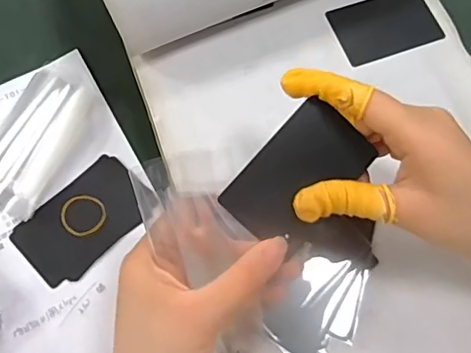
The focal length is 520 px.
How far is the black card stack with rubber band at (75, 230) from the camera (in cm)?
38.9
